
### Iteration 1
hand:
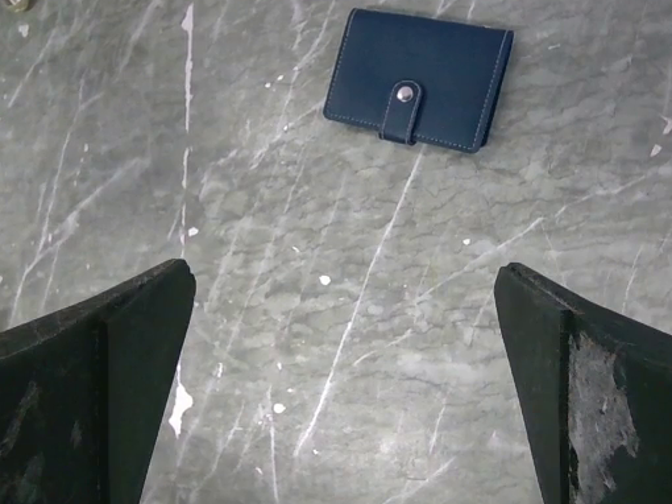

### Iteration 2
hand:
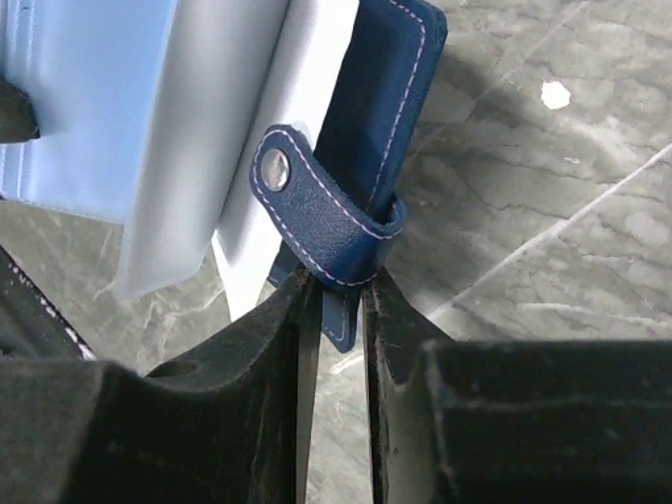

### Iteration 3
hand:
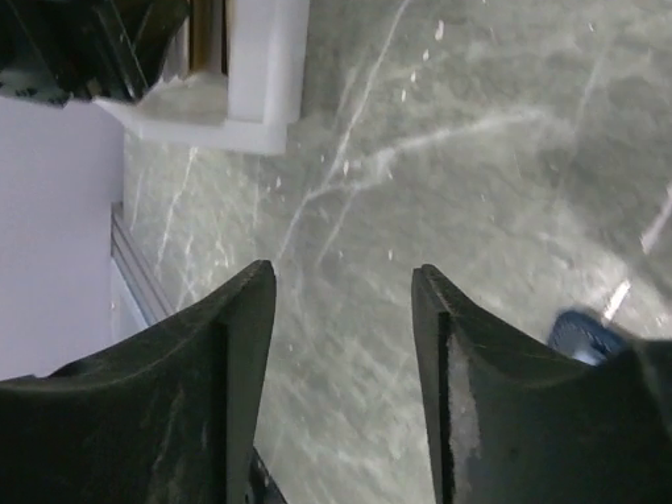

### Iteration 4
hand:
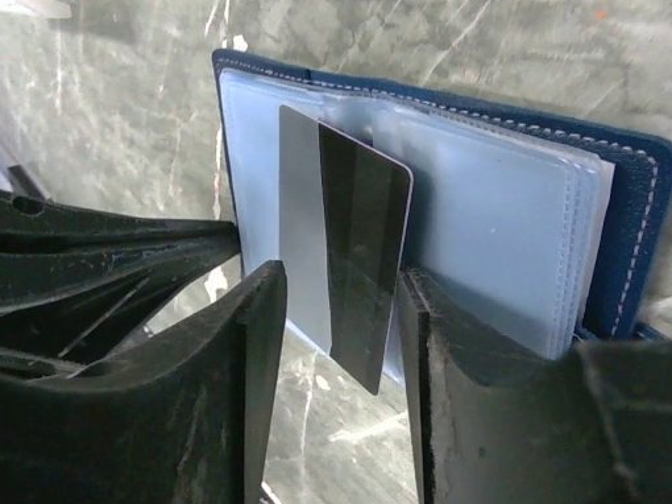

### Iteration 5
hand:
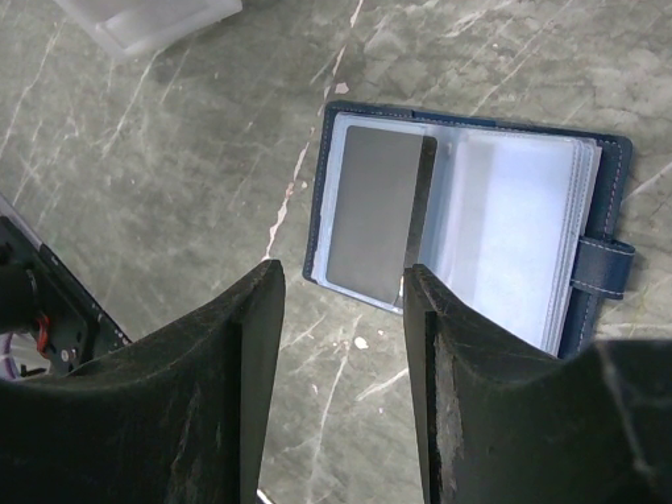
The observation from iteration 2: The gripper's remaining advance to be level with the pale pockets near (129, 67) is 2.5 centimeters.
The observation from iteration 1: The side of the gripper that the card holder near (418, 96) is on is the right.
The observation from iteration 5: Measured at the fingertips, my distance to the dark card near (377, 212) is 11.5 centimeters.
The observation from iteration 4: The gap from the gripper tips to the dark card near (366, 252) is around 0.6 centimeters.
